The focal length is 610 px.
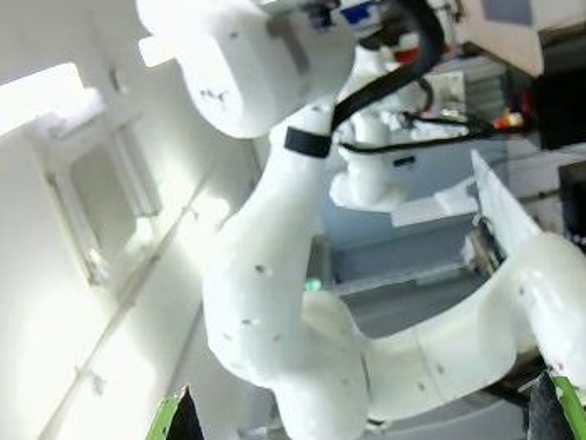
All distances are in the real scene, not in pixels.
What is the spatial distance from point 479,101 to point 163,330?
199.4 cm

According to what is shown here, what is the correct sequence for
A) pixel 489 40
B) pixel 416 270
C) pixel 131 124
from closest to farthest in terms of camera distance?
pixel 489 40, pixel 131 124, pixel 416 270

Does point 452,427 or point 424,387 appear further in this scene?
point 452,427

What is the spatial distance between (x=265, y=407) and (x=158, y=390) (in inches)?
52.43

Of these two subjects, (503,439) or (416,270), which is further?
(416,270)

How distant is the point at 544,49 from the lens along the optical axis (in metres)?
1.809

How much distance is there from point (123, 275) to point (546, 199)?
2.144 m

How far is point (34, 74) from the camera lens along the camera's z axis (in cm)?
259.0

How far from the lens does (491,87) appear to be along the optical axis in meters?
2.072

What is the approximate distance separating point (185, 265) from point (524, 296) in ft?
10.306

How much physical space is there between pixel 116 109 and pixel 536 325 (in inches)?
120.04

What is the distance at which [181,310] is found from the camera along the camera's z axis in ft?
11.313

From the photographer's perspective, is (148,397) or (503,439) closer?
(148,397)

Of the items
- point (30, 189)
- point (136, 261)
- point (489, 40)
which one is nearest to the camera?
point (489, 40)

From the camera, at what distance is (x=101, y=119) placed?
3.099 m

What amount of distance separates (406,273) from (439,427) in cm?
180.6

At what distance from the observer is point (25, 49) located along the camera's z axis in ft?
8.382

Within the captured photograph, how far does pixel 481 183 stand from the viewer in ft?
8.675

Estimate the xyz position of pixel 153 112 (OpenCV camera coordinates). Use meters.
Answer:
(-0.907, -0.693, 3.865)

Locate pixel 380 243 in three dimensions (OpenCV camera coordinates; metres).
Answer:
(0.794, 0.212, 5.519)

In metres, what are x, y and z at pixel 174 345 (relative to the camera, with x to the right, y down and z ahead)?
(-0.644, 0.675, 3.237)

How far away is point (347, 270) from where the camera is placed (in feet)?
18.180

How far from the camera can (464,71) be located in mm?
2130
